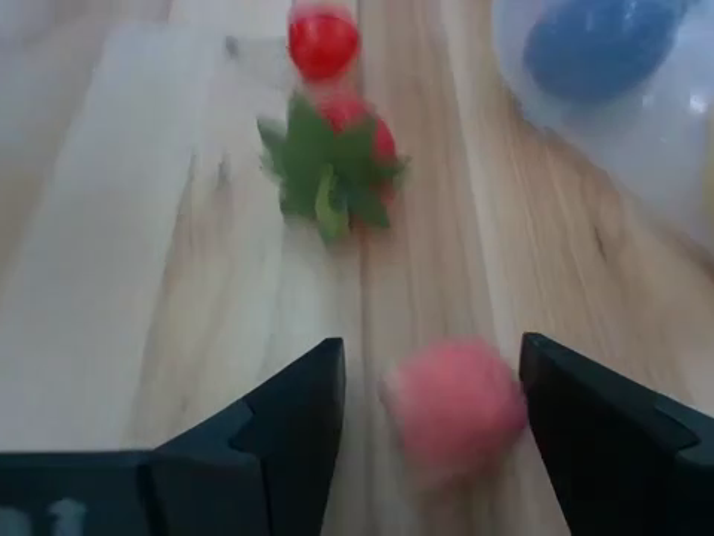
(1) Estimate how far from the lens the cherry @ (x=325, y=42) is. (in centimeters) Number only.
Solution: 16.0
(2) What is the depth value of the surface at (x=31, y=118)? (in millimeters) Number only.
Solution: 171
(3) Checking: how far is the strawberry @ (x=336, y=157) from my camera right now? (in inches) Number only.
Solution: 4.6
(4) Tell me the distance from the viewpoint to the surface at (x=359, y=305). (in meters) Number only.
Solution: 0.126
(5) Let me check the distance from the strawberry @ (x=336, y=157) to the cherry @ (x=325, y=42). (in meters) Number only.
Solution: 0.063
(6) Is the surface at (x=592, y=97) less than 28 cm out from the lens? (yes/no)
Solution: yes
